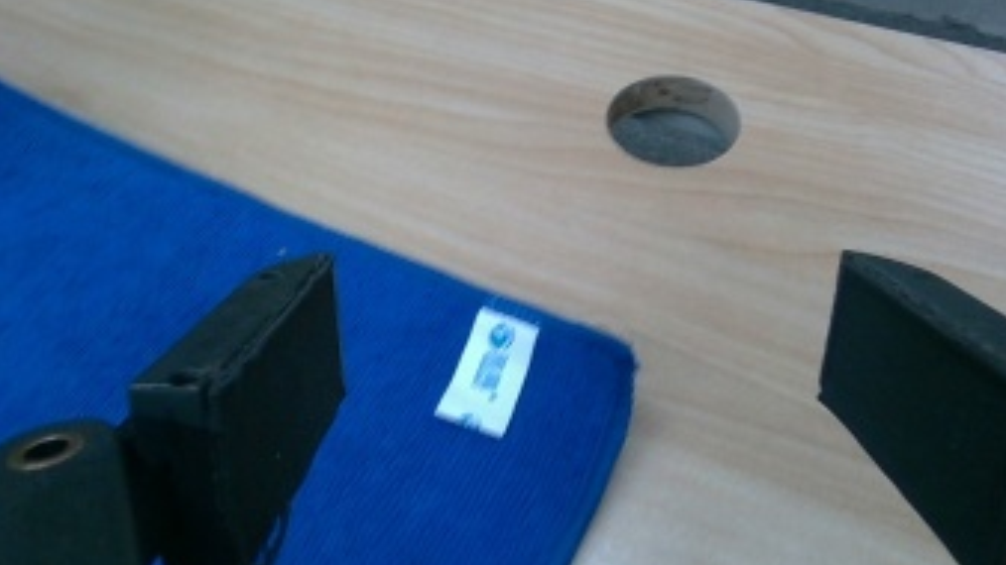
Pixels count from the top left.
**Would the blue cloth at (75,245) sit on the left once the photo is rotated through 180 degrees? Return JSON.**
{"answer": "no"}

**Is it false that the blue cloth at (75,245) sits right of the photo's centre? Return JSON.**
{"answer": "yes"}

